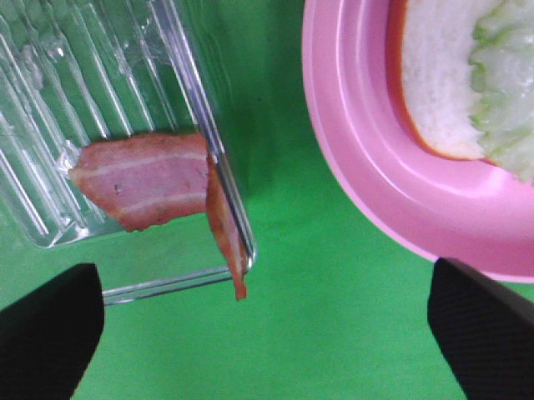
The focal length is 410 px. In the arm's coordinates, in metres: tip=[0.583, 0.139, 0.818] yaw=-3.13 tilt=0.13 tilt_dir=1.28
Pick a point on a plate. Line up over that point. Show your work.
Plate: at (465, 212)
Going straight down, the gripper lands at: (270, 160)
Gap right in the picture ≈ 0.092 m
Gap up in the picture ≈ -0.017 m
Picture right, in the arm's axes = (cos(yaw), sin(yaw)) = (cos(-3.13), sin(-3.13)) = (-1.000, -0.012)
Picture up, in the arm's axes = (-sin(yaw), cos(yaw)) = (0.012, -1.000)
Move = gap right × picture right + gap up × picture up = 0.092 × (-1.000, -0.012) + (-0.017) × (0.012, -1.000) = (-0.092, 0.016) m
Target = tip + move = (0.583, 0.139) + (-0.092, 0.016) = (0.491, 0.155) m
Length of the move = √((-0.092)² + 0.016²) = 0.093 m
Lined up before moving (within 0.02 m)? 0.093 ≥ 0.02, so no
